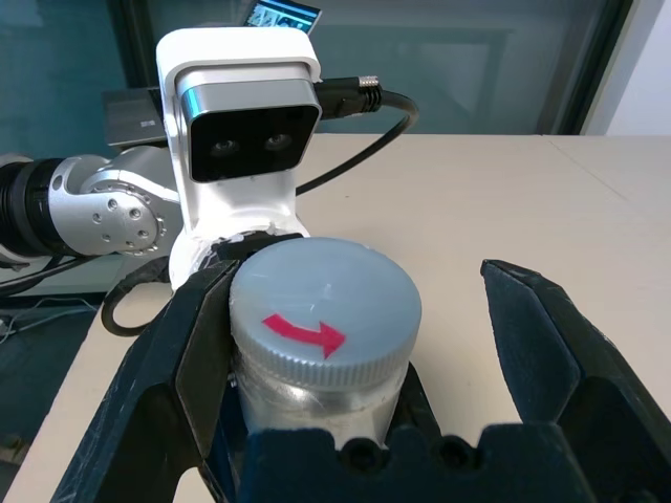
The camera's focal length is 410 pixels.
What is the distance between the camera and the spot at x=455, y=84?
About 127.9 centimetres
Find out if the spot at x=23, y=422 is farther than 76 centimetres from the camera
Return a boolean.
True
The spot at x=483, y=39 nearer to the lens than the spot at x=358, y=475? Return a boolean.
False
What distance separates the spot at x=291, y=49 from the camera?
About 14.4 centimetres
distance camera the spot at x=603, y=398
About 7.3 centimetres
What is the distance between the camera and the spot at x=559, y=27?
About 119.3 centimetres
